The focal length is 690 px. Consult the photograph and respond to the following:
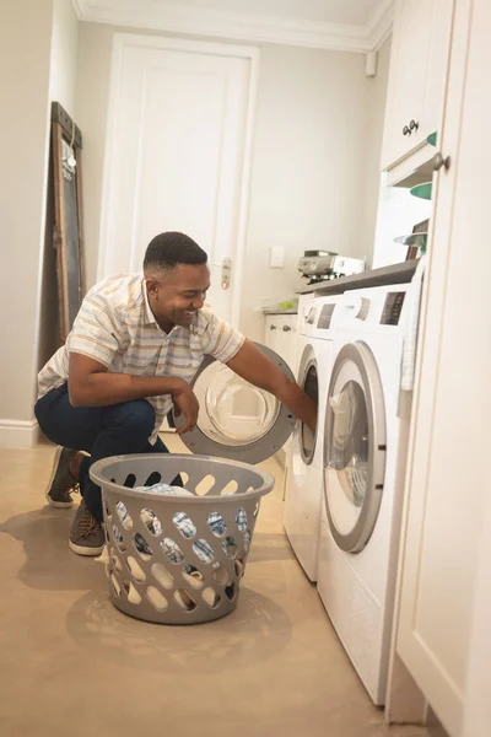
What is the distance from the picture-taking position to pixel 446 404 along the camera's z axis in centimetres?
112

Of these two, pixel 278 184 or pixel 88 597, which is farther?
pixel 278 184

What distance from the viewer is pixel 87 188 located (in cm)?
406

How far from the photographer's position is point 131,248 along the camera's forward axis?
4141mm

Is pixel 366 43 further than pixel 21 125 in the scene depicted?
Yes

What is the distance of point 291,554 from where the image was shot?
2.22m

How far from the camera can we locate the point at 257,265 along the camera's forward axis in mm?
4195

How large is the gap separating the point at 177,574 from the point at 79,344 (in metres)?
0.66

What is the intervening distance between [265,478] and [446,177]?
88 cm

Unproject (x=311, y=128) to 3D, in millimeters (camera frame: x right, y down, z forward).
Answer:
(393, -1436, 4145)

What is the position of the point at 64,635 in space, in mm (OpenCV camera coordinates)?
(-402, 593, 1538)

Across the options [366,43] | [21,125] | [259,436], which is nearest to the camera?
[259,436]

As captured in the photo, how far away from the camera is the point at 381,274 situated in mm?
1561

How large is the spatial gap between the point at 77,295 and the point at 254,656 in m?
2.80

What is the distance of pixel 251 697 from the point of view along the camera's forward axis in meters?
1.34

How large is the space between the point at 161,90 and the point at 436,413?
348cm

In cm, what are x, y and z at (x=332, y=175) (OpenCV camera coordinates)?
(52, -116, 416)

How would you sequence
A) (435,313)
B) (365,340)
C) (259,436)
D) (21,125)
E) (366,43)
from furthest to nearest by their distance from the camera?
(366,43) → (21,125) → (259,436) → (365,340) → (435,313)

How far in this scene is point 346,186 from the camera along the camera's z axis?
416 cm

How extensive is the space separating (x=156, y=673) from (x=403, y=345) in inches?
32.3

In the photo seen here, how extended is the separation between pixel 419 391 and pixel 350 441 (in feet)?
1.34

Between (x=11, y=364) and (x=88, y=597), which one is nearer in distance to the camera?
(x=88, y=597)

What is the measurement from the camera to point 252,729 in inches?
48.6
